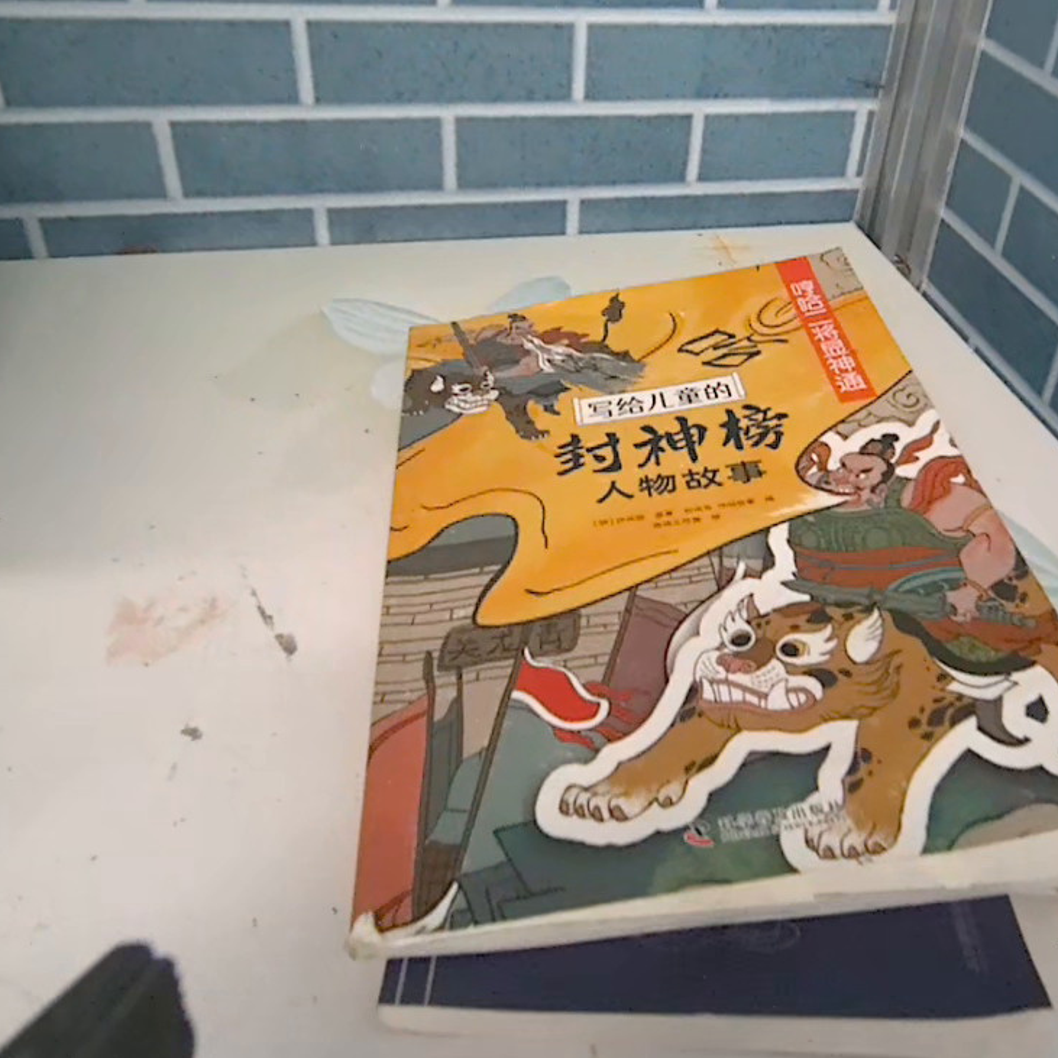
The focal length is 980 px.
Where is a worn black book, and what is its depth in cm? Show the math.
Location: (905, 982)
Opposite edges: (486, 1031), (1036, 974)
Apparent span = √((1036 − 486)² + (1031 − 974)²) = 553 px
Physical span ≈ 11.5 cm
Depth = focal length × physical span / apparent span = 980 × 11.5 / 553 = 20.4 cm
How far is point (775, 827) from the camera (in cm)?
20.9
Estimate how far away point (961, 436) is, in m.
0.382
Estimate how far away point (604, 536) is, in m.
0.285
